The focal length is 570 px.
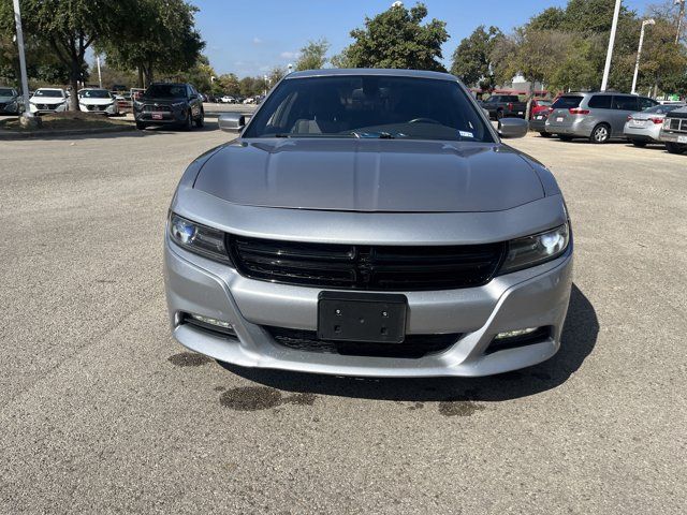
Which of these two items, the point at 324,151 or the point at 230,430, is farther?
the point at 324,151

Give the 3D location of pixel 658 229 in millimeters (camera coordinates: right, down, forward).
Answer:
(3717, -336, 6762)

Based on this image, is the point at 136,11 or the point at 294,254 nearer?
the point at 294,254

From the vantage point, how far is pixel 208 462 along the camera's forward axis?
2.29 metres

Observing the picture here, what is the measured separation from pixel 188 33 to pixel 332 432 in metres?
38.1

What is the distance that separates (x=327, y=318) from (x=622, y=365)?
74.2 inches

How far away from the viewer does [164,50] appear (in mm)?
33219

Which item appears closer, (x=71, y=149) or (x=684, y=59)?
(x=71, y=149)

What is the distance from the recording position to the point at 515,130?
451 cm

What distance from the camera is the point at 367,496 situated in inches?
83.9

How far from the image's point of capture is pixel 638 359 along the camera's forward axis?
3293 millimetres

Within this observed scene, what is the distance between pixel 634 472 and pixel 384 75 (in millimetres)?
3042

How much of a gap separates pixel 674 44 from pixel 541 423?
138 ft

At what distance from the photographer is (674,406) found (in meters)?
2.80

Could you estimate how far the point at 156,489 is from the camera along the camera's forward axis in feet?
7.00

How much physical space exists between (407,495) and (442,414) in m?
0.60

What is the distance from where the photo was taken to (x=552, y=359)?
3229 millimetres

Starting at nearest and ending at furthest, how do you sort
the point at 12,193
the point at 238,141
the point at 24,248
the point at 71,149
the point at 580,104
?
1. the point at 238,141
2. the point at 24,248
3. the point at 12,193
4. the point at 71,149
5. the point at 580,104

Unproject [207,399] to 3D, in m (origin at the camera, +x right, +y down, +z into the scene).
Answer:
(-0.65, 0.68, 2.76)

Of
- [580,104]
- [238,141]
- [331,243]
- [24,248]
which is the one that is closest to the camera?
[331,243]

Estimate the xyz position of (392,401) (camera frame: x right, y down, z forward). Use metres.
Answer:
(0.24, 0.70, 2.76)

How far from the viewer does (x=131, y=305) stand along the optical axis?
3.94 metres

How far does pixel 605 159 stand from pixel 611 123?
625 cm
